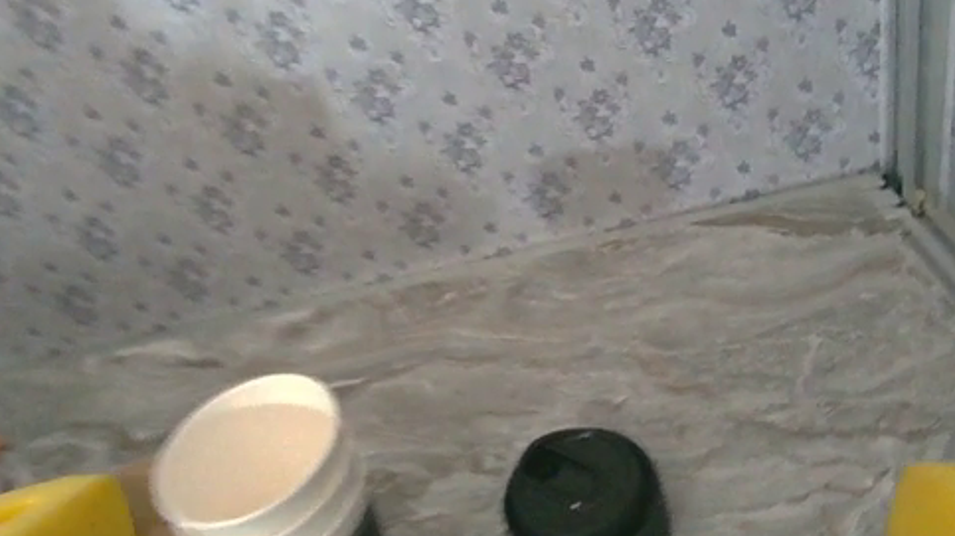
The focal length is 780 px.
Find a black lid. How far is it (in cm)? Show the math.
Position in the image: (586, 511)
Endpoints: (512, 534), (660, 491)
Size in pixels = sqrt((660 - 512)^2 + (534 - 491)^2) = 154 px
Actual size: about 8.3 cm
Distance = focal length * actual size / size in pixels = 780 * 8.3 / 154 = 42.0 cm
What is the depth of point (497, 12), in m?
0.60
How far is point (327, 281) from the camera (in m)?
0.73
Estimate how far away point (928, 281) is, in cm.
53.6
